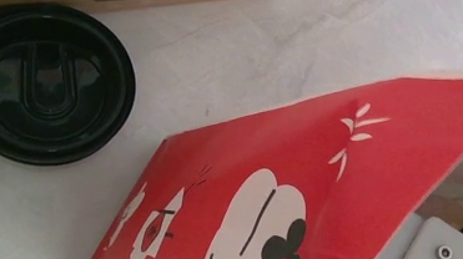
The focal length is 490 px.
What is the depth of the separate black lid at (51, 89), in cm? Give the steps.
Actual size ~ 9.3 cm
Opposite edges: (3, 6), (89, 155)
Size in the image = sqrt((89 - 3)**2 + (155 - 6)**2) = 172 px
Distance from the camera = focal length * actual size / size in the image = 490 * 9.3 / 172 = 26.5 cm
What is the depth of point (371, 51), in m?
0.42
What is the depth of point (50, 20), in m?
0.27
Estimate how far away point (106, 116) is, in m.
0.28
